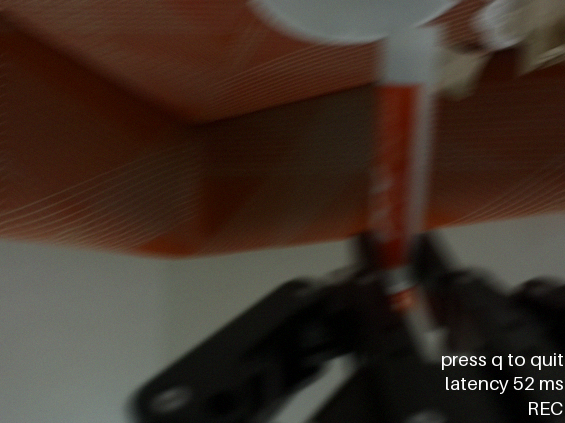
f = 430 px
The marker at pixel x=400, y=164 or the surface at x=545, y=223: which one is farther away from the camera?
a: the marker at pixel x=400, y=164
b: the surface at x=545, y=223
b: the surface at x=545, y=223
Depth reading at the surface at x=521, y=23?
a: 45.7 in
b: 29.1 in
b: 29.1 in
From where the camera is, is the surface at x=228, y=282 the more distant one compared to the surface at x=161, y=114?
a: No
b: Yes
b: Yes
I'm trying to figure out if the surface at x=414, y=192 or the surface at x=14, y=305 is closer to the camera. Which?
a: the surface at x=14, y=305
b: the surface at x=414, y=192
b: the surface at x=414, y=192
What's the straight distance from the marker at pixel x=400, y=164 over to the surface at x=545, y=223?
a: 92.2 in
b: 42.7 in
b: 42.7 in
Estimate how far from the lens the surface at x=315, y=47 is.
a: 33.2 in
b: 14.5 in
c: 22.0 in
a: 33.2 in
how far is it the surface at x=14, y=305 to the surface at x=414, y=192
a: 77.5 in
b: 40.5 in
b: 40.5 in
